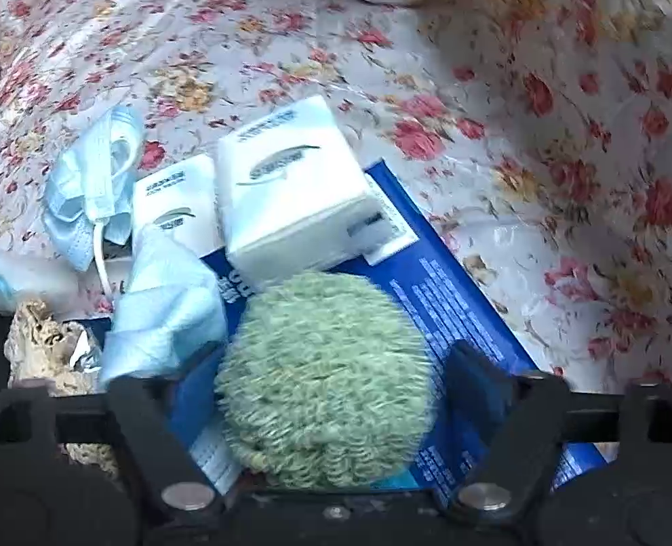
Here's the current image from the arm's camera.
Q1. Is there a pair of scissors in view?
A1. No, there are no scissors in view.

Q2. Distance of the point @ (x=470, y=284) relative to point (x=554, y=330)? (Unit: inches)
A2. around 2.7 in

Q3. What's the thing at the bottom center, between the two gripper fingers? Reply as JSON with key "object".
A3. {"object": "round green scrubber-like ball with a looped, fuzzy texture"}

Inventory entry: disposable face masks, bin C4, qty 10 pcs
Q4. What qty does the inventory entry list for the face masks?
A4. The entry lists 10 pcs.

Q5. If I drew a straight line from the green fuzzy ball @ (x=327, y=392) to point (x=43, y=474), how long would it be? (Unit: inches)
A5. around 2.7 in

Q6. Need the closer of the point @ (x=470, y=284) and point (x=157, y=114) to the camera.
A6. the point @ (x=470, y=284)

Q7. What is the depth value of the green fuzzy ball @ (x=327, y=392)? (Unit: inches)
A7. around 4.5 in

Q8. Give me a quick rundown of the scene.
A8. A black gripper is positioned over a cluttered pile on a floral-patterned cloth. The pile has a fuzzy green round item, two white boxes, crumpled light blue face masks and a flat blue package with white print. There's also a beige, rough-textured item at the left.

